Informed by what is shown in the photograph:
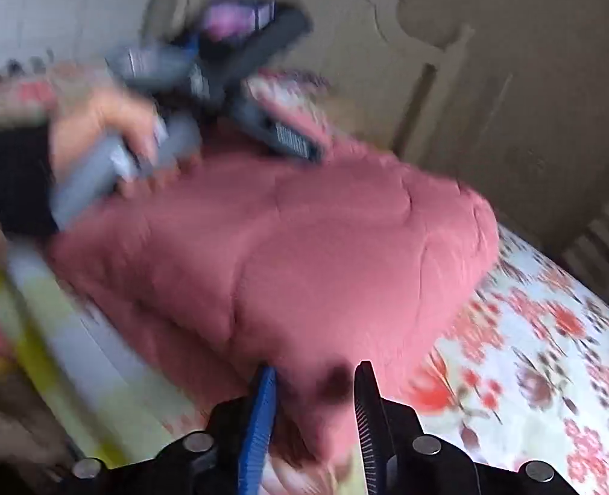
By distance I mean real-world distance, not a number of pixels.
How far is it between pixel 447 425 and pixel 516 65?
119.8 centimetres

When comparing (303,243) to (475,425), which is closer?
(303,243)

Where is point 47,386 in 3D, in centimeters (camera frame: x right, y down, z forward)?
(-17.7, 8.9, 19.7)

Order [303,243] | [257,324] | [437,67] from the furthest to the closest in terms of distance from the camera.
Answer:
[437,67] → [303,243] → [257,324]

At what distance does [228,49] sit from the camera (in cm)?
20.1

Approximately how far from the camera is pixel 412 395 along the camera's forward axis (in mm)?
223

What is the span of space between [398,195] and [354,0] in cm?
128.1

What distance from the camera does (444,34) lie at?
41.83 inches

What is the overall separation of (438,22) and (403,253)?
4.057 ft

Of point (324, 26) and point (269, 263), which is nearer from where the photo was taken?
point (269, 263)

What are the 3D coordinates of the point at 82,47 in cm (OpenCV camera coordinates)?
(-123.8, -114.9, 159.3)

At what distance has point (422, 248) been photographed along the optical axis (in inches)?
8.15

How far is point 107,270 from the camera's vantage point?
0.186m

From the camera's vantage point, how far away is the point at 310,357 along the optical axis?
0.442 ft

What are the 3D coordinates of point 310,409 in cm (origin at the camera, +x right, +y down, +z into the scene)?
(0.2, 6.0, 13.0)

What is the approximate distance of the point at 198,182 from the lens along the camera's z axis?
0.220 m

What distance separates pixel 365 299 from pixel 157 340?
0.369ft

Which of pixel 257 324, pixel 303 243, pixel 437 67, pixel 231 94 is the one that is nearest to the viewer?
pixel 257 324

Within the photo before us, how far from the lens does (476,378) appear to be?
0.825 feet

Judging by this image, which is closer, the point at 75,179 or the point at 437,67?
the point at 75,179

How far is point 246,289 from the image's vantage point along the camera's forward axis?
0.153 metres

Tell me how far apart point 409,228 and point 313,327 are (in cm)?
10.1

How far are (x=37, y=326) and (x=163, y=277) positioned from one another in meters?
0.123
